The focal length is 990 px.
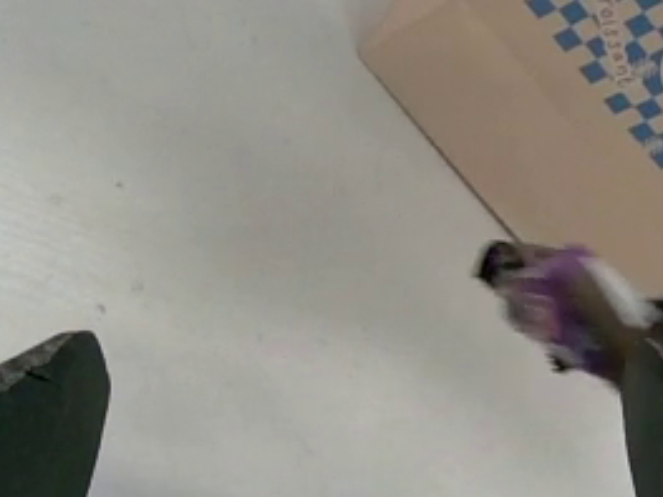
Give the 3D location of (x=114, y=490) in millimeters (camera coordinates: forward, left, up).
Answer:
(390, 84, -94)

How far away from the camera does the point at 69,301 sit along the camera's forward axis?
39.7 cm

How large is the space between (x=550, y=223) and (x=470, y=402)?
126mm

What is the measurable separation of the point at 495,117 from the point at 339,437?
20.2cm

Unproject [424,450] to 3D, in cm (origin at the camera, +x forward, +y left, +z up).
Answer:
(50.9, -4.9, -10.4)

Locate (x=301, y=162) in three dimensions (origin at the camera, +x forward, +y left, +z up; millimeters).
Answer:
(500, 14, 43)

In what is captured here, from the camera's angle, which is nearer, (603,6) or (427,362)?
(603,6)

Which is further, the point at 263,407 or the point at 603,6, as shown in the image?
the point at 603,6

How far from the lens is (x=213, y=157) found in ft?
1.520

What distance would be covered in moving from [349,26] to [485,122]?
9.3 cm

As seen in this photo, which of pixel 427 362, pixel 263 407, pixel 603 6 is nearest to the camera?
pixel 263 407

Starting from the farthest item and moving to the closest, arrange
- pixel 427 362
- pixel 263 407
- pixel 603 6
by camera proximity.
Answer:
1. pixel 427 362
2. pixel 603 6
3. pixel 263 407

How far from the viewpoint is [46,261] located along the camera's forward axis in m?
0.396

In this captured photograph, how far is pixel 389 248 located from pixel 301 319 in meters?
0.078

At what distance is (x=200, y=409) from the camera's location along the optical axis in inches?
16.73

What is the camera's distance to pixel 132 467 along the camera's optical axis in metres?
0.397

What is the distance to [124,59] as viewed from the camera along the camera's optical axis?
1.454 feet

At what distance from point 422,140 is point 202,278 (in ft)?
0.601

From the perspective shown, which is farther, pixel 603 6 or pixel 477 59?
pixel 477 59

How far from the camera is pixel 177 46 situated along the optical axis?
46.6cm

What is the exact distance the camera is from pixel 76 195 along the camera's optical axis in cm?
41.1

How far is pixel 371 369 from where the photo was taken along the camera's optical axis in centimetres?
49.8

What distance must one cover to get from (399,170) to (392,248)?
4.7 centimetres
